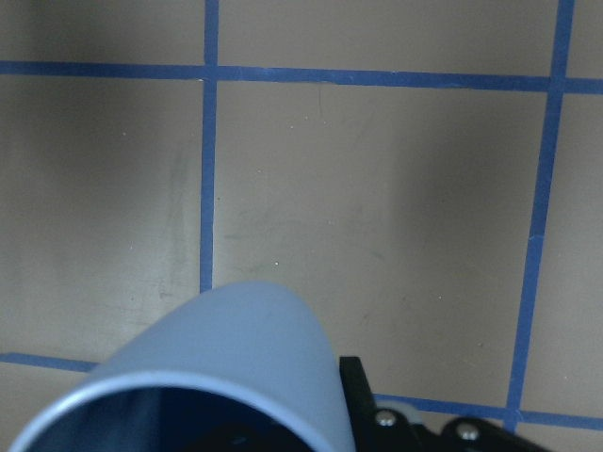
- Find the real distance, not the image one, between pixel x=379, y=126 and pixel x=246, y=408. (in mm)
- roughly 206 millimetres
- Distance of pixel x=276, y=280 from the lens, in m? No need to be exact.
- Looks like 0.33 metres.
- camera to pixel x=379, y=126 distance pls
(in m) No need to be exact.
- Depth: 0.31 metres.
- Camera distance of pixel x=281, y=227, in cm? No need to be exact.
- 33 centimetres.
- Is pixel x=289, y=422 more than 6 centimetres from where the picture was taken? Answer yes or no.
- Yes
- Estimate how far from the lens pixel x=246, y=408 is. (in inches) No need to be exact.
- The depth is 7 inches.
